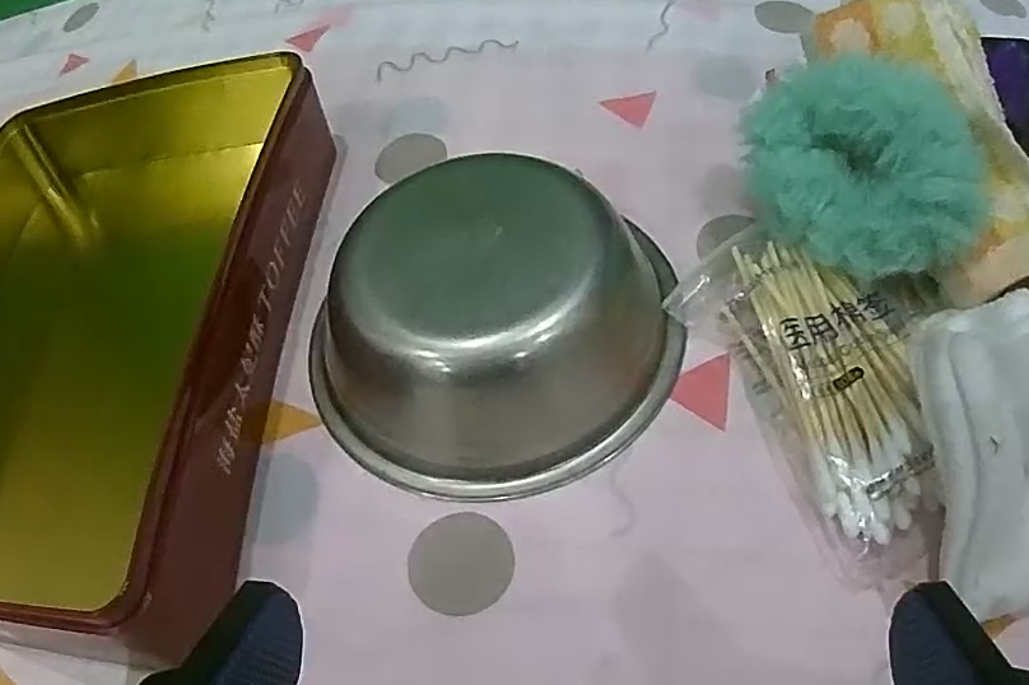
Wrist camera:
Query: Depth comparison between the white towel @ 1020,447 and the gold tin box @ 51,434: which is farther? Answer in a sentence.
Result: Of the white towel @ 1020,447 and the gold tin box @ 51,434, the one with the larger depth is the gold tin box.
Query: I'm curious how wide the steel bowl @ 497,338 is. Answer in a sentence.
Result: The width across the steel bowl @ 497,338 works out to 11.2 centimeters.
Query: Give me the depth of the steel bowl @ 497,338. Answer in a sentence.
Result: The steel bowl @ 497,338 has a depth from the camera of 21.7 centimeters.
